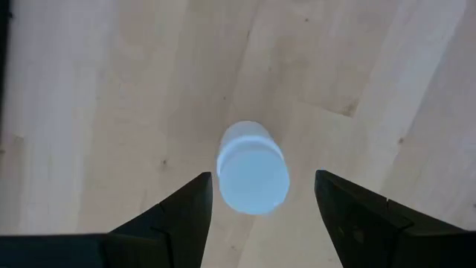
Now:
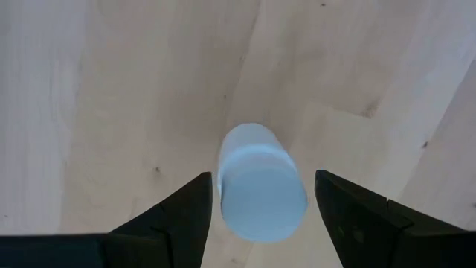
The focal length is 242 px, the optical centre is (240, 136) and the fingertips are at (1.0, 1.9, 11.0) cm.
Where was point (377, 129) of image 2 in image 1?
[357, 127]
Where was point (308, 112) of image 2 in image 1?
[295, 113]
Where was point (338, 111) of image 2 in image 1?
[321, 111]
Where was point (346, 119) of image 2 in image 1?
[329, 118]
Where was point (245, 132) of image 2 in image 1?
[241, 126]
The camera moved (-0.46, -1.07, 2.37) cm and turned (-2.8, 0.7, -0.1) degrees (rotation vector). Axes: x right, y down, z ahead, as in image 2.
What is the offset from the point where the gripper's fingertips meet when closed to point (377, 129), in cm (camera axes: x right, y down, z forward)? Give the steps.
Same point in image 1: (357, 127)
Lens distortion: small
Without the rotation = (357, 127) rotated by (2.8, -0.7, 0.1) degrees = (354, 115)
Disparity in x = 354 - 377 = -23 px
Pixels from centre = 354 - 240 = 114 px
Depth = (focal length * move right - pixels from centre * move ahead) / disparity = (242 * (-0.46) - 114 * 2.37) / (-23) = (-111.32 - 270.18) / (-23) = -381.5 / (-23) = 16.6 cm
Right of the camera = (x - centre x) * depth / focal length = (377 - 240) * 16.6 / 242 = 9.4 cm
Down from the camera = (y - centre y) * depth / focal length = (129 - 136) * 16.6 / 242 = -0.5 cm
From the fingertips = (right, down, depth) - fingertips = (9.4, -0.5, 16.6) - (1.0, 1.9, 11.0) = (8.4, -2.4, 5.6) cm
Would closing now pinch that exact spot? no
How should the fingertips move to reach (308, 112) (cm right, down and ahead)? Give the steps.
Same point in image 1: (295, 113)
Lens distortion: small
Without the rotation = (295, 113) rotated by (2.8, -0.7, 0.1) degrees = (292, 101)
Disparity in x = 292 - 308 = -16 px
Pixels from centre = 292 - 240 = 52 px
Depth = (focal length * move right - pixels from centre * move ahead) / disparity = (242 * (-0.46) - 52 * 2.37) / (-16) = (-111.32 - 123.24) / (-16) = -234.56 / (-16) = 14.7 cm
Right of the camera = (x - centre x) * depth / focal length = (308 - 240) * 14.7 / 242 = 4.1 cm
Down from the camera = (y - centre y) * depth / focal length = (112 - 136) * 14.7 / 242 = -1.5 cm
From the fingertips = (right, down, depth) - fingertips = (4.1, -1.5, 14.7) - (1.0, 1.9, 11.0) = (3.1, -3.4, 3.7) cm
Would closing now pinch that exact spot? no
